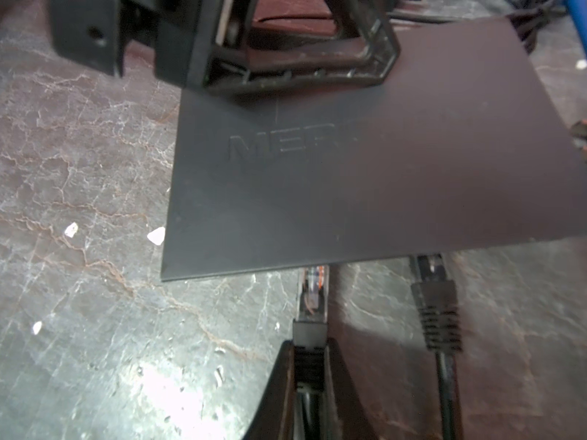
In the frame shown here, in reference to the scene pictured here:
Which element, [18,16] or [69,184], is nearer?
[69,184]

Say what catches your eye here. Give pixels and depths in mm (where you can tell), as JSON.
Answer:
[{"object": "plug", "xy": [310, 301]}, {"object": "switch", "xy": [376, 171], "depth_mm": 99}]

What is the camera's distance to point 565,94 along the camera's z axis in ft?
0.399

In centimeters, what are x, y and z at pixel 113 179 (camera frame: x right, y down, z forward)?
(-10.0, -2.2, 14.3)

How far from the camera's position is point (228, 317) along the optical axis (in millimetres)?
111

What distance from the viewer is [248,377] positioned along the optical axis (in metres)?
0.102

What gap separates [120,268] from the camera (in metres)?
0.126

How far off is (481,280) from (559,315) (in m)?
0.029

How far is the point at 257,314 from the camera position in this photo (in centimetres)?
11.0

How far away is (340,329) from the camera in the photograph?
103 millimetres

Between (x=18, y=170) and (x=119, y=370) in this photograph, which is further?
(x=18, y=170)

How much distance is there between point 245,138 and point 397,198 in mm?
69

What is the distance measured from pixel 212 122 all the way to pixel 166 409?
0.114 meters

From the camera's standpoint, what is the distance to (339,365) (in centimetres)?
7.9

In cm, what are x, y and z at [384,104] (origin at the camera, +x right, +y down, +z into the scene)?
(4.1, -4.8, 10.8)

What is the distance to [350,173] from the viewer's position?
0.100 meters

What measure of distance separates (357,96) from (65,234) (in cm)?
16.2

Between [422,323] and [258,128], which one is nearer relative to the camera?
[422,323]
